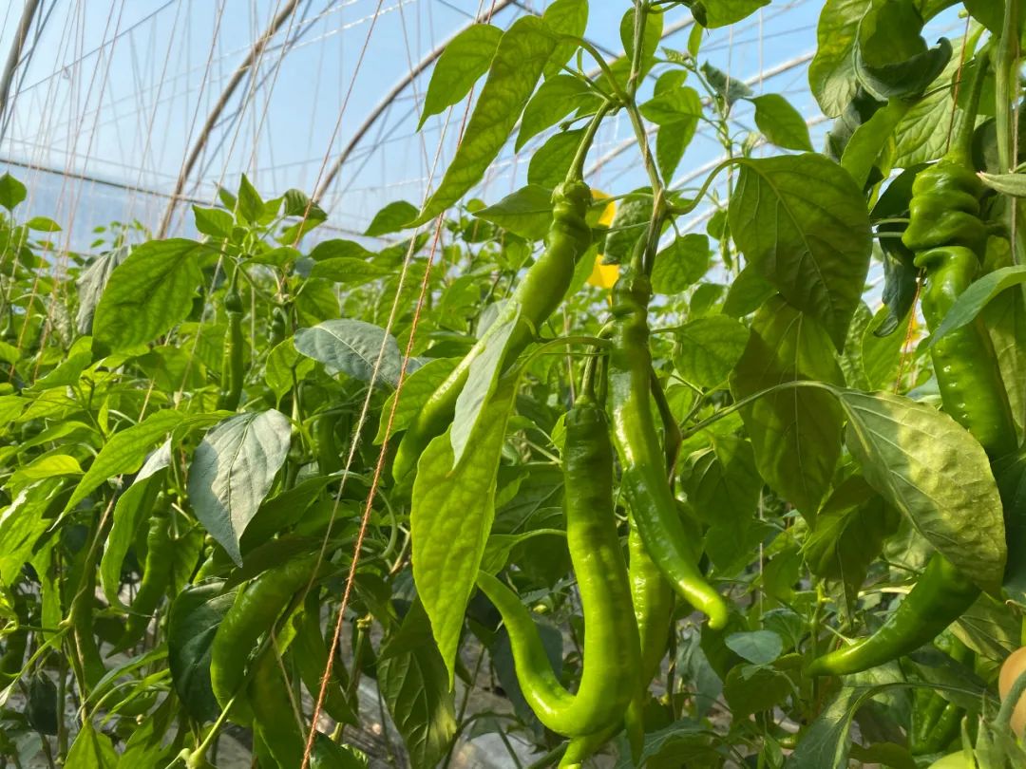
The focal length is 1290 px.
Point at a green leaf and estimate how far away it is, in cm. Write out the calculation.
Location: (456, 521)
Endpoints: (449, 687), (502, 383)
Apparent span = √((502 − 449)² + (687 − 383)²) = 309 px
True span ≈ 11.1 cm
Depth = focal length × true span / apparent span = 1290 × 11.1 / 309 = 46.3 cm
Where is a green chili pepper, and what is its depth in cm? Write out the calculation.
Location: (959, 385)
Endpoints: (914, 648), (979, 65)
Apparent span = √((979 − 914)² + (648 − 65)²) = 587 px
True span ≈ 22.4 cm
Depth = focal length × true span / apparent span = 1290 × 22.4 / 587 = 49.2 cm
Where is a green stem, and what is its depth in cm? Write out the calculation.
Location: (587, 143)
Endpoints: (569, 180), (605, 102)
Apparent span = √((605 − 569)² + (180 − 102)²) = 86 px
True span ≈ 3.4 cm
Depth = focal length × true span / apparent span = 1290 × 3.4 / 86 = 51.0 cm
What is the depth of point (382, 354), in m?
0.65
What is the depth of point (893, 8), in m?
0.57
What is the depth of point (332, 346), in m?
0.66
